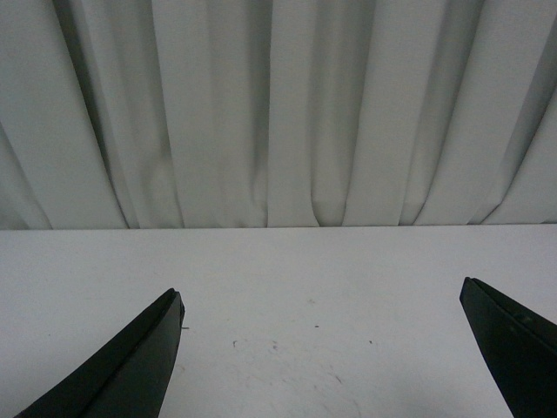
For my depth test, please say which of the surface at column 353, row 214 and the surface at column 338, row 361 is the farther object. The surface at column 353, row 214
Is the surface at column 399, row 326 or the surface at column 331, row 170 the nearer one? The surface at column 399, row 326
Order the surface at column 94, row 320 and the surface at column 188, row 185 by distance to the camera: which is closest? The surface at column 94, row 320
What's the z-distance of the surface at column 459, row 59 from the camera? 0.442 m
